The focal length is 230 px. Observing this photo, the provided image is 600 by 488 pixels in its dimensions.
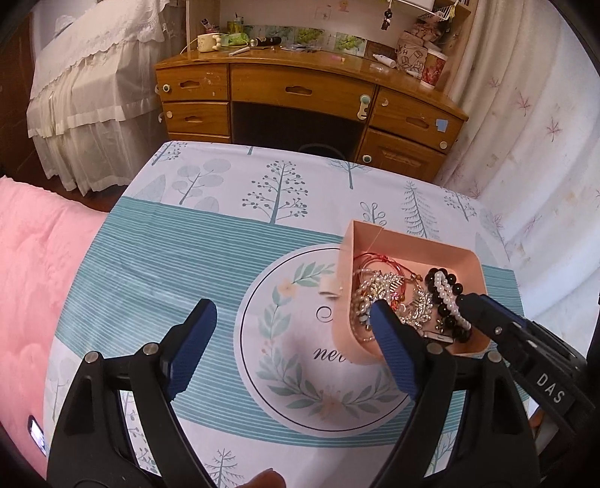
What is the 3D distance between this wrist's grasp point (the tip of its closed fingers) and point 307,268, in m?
0.117

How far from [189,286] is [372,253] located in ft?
0.678

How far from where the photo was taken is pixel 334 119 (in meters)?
0.728

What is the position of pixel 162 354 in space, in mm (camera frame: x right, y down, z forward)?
(-49, 44, 68)

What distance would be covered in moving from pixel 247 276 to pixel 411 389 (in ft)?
0.645

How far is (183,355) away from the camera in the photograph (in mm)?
74

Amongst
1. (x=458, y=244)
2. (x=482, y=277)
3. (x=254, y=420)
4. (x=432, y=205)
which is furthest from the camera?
(x=432, y=205)

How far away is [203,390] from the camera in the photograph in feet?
0.529

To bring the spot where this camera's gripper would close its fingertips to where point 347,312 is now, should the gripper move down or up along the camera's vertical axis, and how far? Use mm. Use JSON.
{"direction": "down", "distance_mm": 26}

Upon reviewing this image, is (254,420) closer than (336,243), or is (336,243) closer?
(254,420)

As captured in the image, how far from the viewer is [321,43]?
2.899ft

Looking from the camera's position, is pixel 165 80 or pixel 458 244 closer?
pixel 458 244

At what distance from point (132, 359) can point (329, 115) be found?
0.824 m

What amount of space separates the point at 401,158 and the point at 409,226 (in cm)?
61.1

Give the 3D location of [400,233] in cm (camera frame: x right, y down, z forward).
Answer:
(11.3, -0.3, 22.7)

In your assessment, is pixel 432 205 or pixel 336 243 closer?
pixel 336 243

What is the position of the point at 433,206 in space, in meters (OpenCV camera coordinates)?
(0.232, -0.049, 0.333)

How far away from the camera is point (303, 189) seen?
0.319 metres

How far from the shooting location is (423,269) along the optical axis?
0.256m

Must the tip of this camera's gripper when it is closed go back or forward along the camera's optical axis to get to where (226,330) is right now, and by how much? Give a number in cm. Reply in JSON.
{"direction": "forward", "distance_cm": 6.8}

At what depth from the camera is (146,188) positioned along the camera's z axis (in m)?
0.295

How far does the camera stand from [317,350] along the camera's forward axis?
19.7 centimetres

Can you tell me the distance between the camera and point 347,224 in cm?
28.9

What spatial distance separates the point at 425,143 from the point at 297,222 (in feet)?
2.337

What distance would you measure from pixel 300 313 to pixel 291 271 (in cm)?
4.8

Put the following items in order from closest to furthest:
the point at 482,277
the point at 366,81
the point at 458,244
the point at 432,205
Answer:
the point at 482,277
the point at 458,244
the point at 432,205
the point at 366,81

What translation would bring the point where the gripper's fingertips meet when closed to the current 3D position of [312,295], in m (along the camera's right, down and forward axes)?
(0.019, 0.026, 0.099)
